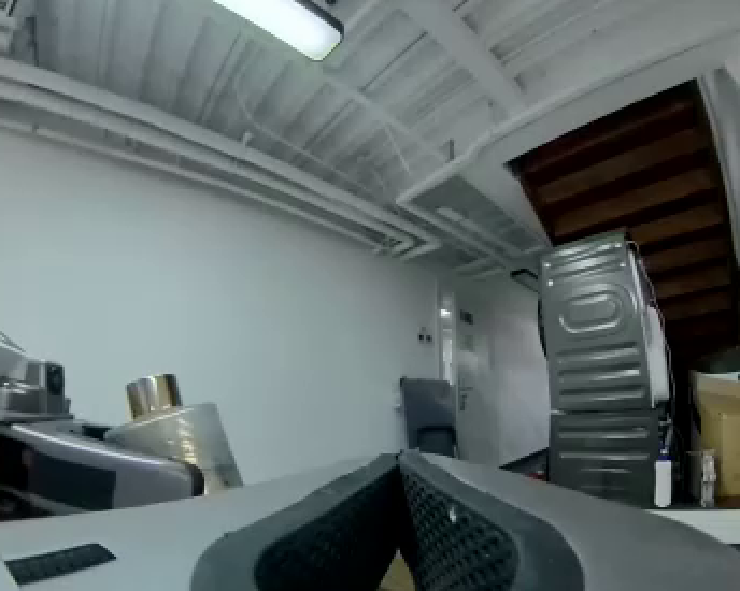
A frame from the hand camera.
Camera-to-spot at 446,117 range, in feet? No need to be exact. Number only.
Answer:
6
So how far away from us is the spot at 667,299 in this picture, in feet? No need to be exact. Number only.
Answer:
7
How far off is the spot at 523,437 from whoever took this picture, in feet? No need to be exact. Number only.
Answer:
12
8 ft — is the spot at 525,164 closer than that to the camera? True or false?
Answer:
true
